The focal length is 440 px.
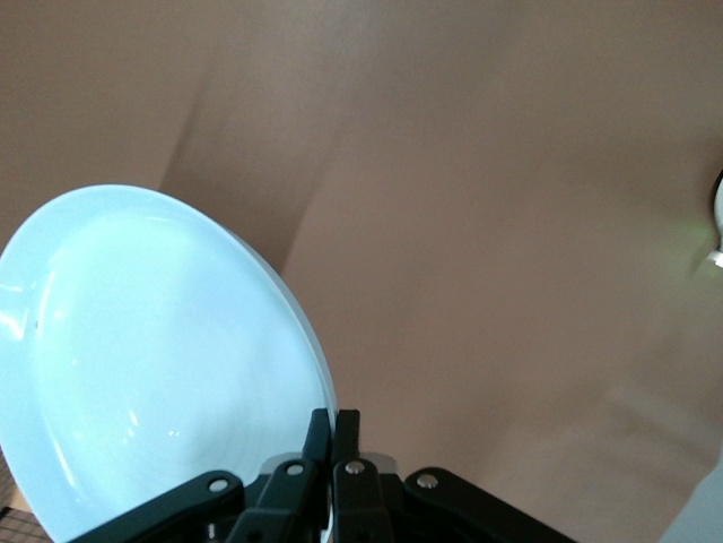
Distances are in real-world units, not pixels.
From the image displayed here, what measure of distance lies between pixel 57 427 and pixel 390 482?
0.18 meters

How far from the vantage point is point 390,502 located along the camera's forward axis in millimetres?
109

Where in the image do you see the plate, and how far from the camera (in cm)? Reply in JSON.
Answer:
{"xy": [158, 362], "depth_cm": 19.4}

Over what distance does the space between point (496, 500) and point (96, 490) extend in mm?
195

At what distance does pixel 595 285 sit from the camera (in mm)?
605

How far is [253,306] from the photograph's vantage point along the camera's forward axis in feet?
0.56

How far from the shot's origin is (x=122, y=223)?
0.18 metres

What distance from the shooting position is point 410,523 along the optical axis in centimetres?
10.6

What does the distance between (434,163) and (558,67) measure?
18.9 centimetres

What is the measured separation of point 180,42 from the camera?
49.5 cm

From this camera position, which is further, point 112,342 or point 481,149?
point 481,149

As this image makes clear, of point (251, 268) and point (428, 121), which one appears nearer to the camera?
point (251, 268)

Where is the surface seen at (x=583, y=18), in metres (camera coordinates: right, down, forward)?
(0.263, -0.305, 0.519)

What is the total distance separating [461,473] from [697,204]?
50.6 cm

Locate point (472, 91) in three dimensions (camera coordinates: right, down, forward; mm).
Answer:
(132, -222, 530)

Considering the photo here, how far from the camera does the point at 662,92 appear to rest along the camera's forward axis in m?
0.55

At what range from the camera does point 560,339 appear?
62.0 centimetres

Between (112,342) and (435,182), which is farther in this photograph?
(435,182)
